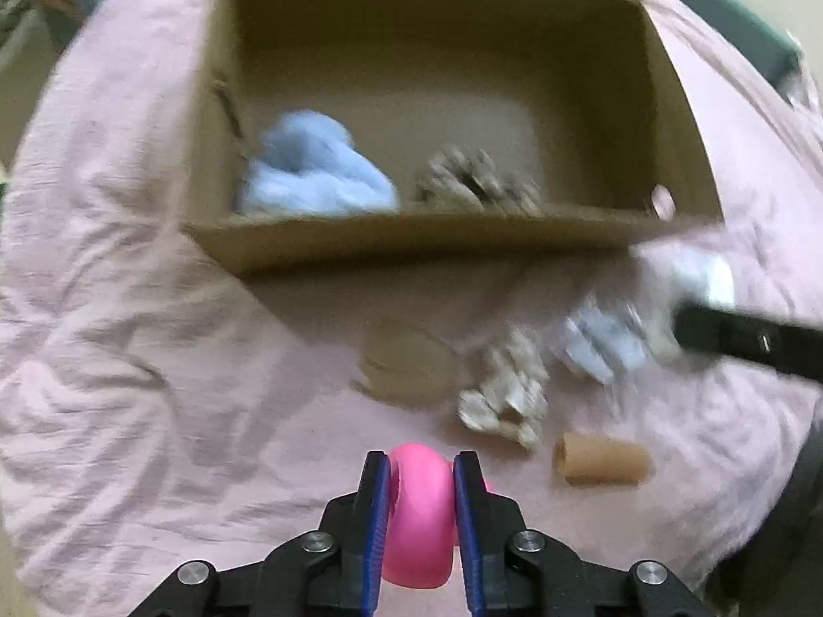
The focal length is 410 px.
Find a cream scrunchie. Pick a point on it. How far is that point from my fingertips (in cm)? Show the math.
Where the fingertips would meet: pixel (420, 462), depth ≈ 13.1 cm
Cream scrunchie: pixel (506, 395), depth ≈ 18.6 cm
Ahead = object depth - fingertip depth = 18.6 - 13.1 = 5.5 cm
Right of the fingertips ≈ 4.0 cm
Down from the fingertips ≈ -1.6 cm
Straight-line distance = sqrt(ahead^2 + right^2 + down^2) = sqrt(5.5^2 + 4.0^2 + (-1.6)^2) = 7.0 cm
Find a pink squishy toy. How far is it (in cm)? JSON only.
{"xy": [418, 521], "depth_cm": 10.8}
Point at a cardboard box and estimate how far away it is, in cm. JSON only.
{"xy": [445, 83], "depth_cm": 25.1}
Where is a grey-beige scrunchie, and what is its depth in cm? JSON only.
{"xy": [479, 187], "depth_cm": 24.2}
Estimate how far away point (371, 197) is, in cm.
18.3
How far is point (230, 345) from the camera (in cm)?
19.1
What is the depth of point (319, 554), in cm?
7.5
